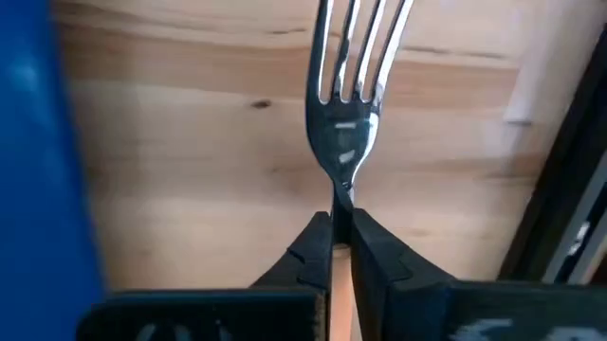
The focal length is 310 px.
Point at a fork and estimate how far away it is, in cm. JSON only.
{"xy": [342, 121], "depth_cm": 9.7}
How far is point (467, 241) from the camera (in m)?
0.15
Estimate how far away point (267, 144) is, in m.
0.12
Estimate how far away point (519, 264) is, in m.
0.15
